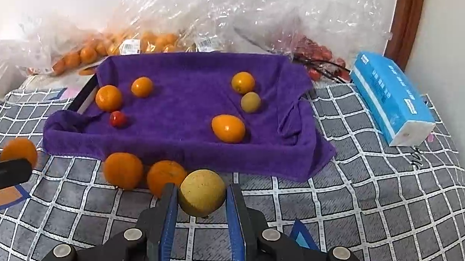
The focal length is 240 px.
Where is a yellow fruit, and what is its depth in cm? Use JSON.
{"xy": [202, 192], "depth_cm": 10.6}
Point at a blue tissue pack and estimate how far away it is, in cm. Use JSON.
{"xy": [391, 104], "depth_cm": 24.0}
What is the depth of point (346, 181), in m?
0.22
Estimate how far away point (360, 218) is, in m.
0.18
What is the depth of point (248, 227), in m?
0.08
